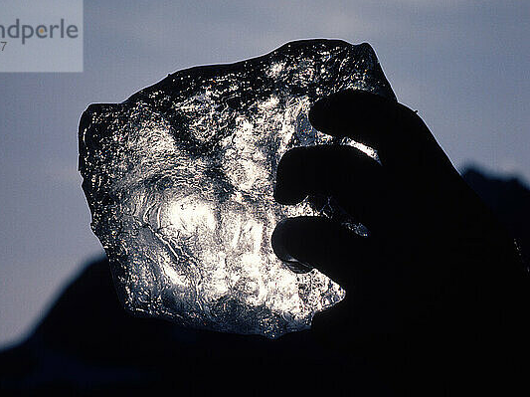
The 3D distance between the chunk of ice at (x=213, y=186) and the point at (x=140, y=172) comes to 1 in.
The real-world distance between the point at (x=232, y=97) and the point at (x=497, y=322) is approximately 6 in.
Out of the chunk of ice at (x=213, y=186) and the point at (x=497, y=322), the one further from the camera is the chunk of ice at (x=213, y=186).
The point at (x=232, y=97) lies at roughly 13 in from the camera.
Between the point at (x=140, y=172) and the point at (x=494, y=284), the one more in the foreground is the point at (x=494, y=284).
